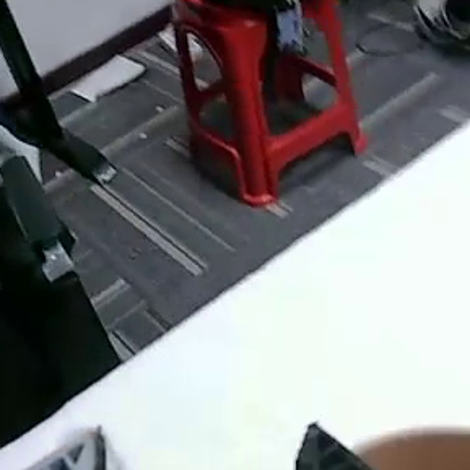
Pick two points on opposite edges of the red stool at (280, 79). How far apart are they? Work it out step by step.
Real span: about 36.6 cm
Edges: (184, 93), (348, 70)
Span in the image = sqrt((348 - 184)^2 + (93 - 70)^2) = 166 px
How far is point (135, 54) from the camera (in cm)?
220.6
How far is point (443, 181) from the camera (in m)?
0.521
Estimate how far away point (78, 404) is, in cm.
48.1
